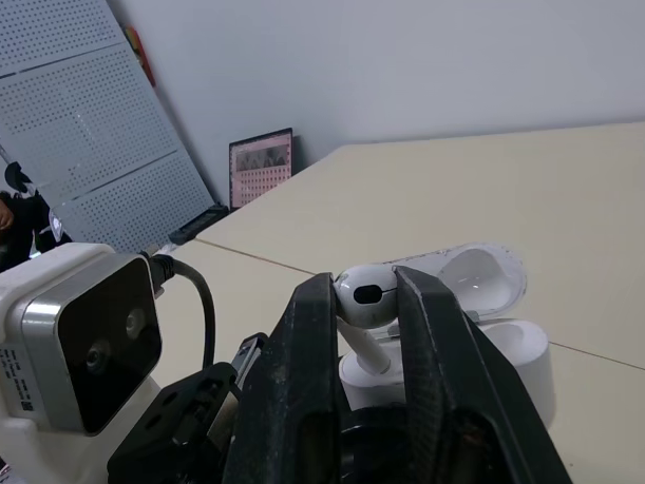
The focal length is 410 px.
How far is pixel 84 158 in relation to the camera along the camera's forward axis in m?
1.174

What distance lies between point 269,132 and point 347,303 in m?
0.965

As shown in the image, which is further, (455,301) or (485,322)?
(485,322)

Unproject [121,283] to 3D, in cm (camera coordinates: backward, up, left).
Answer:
(-12.3, -1.2, 6.0)

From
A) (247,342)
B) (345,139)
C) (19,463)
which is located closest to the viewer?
(19,463)

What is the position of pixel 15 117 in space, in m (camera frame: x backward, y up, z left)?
(-1.071, 0.323, 0.796)

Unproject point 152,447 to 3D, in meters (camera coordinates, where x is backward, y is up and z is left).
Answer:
(-0.116, -0.058, 0.048)

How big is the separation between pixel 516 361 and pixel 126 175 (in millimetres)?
1332

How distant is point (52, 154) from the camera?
1.128m

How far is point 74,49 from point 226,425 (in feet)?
4.363

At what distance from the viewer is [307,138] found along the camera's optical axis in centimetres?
92.5

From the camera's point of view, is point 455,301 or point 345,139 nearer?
point 455,301

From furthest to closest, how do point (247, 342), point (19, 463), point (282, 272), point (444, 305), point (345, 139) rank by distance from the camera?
point (345, 139) > point (282, 272) > point (247, 342) > point (19, 463) > point (444, 305)

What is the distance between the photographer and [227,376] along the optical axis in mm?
141

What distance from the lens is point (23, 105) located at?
3.538 feet

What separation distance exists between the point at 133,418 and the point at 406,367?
0.324ft

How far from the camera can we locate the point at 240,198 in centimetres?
112.0

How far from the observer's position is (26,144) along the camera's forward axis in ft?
3.582

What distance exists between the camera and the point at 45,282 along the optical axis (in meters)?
0.105

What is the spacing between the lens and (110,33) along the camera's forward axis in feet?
3.860

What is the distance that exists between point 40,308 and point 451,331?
0.093 m

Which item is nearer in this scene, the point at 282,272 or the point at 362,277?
the point at 362,277

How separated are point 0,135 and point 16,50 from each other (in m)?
0.222
